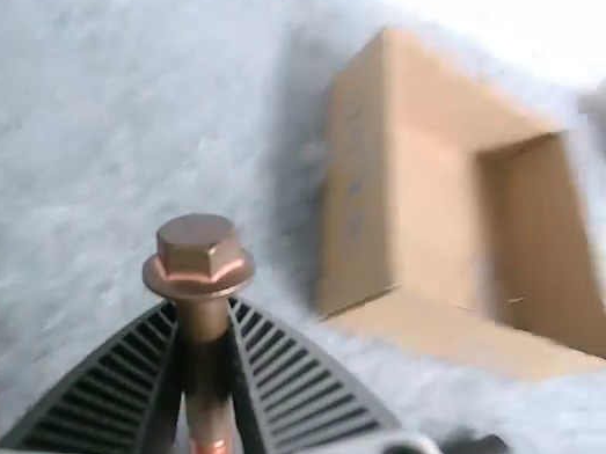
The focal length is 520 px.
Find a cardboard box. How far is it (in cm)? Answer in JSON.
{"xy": [450, 187], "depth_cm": 34.1}
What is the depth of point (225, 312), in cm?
11.2
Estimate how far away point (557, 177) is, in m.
0.33
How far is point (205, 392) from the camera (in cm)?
11.7
